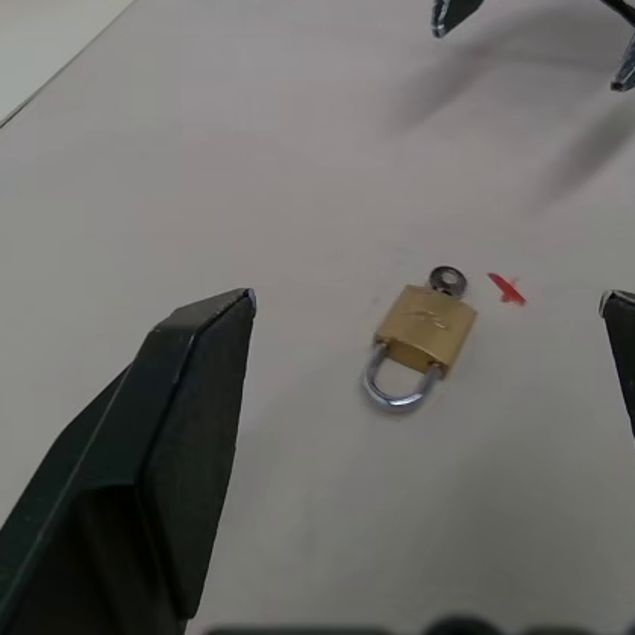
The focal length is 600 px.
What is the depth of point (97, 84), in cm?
27.0
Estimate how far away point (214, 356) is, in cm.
8.0
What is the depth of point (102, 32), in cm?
30.5
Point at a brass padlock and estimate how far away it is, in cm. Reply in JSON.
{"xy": [422, 335], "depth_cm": 17.2}
